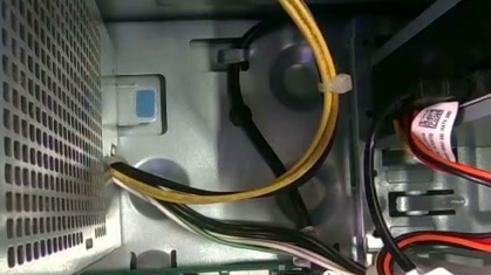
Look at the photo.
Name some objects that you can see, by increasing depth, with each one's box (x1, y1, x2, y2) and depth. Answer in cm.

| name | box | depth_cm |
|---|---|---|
| black cable | [363, 97, 416, 273] | 13.4 |
| black cable | [110, 131, 336, 198] | 17.7 |
| black cable | [161, 201, 366, 275] | 19.0 |
| black cable | [226, 20, 312, 228] | 20.3 |

